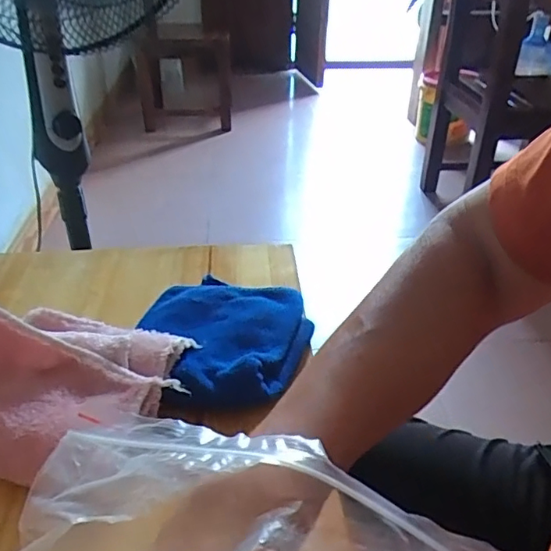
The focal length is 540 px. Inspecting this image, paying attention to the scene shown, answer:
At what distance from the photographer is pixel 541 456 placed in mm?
448

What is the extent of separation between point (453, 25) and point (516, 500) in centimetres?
235.1

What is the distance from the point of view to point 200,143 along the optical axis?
2301mm

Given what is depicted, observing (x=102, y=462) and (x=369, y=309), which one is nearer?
(x=102, y=462)

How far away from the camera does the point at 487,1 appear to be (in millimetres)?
2454

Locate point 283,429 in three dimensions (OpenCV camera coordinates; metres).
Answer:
(0.004, 0.076, 0.263)

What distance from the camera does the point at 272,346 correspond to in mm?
397

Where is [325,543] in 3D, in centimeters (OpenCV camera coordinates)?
(2.5, 13.2, 26.4)

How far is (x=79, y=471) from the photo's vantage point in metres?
0.254

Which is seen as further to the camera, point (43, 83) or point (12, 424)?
point (43, 83)

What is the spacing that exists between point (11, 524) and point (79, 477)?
94 mm

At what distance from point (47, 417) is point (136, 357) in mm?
66

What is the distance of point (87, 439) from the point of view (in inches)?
10.60

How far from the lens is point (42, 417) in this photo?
320 millimetres

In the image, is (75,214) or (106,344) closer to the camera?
(106,344)

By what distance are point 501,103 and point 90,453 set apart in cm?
164.5

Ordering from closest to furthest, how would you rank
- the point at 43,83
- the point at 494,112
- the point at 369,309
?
1. the point at 369,309
2. the point at 43,83
3. the point at 494,112

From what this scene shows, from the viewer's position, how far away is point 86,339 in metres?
0.370

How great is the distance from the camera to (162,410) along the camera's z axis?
0.362 meters

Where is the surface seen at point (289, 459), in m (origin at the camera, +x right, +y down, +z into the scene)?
(0.006, 0.081, 0.237)

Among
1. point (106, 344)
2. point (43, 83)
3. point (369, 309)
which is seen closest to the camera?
point (369, 309)

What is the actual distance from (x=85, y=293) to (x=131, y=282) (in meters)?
0.043

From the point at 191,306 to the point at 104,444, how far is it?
0.600ft
